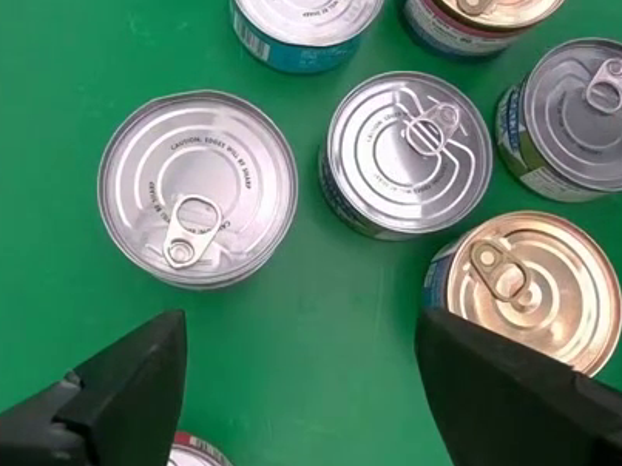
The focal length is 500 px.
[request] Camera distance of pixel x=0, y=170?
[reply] 25cm
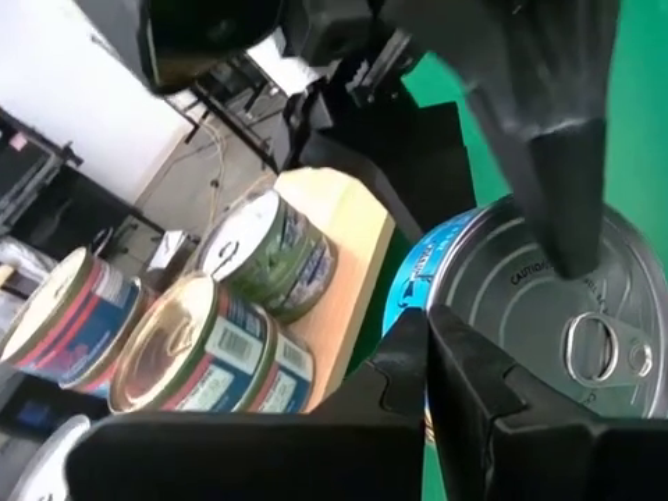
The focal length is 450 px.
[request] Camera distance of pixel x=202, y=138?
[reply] 434cm
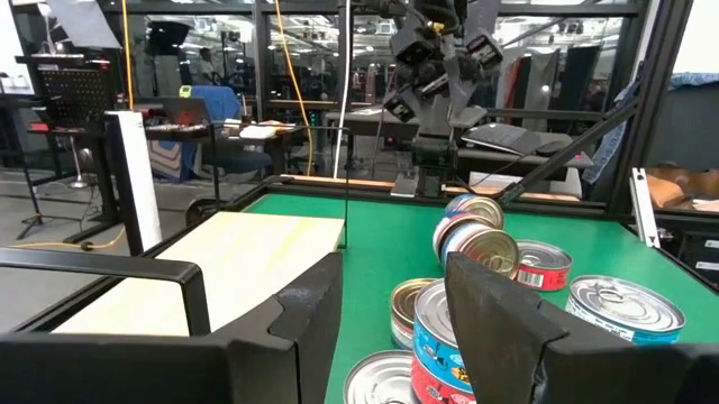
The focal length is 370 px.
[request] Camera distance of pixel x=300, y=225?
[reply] 52cm
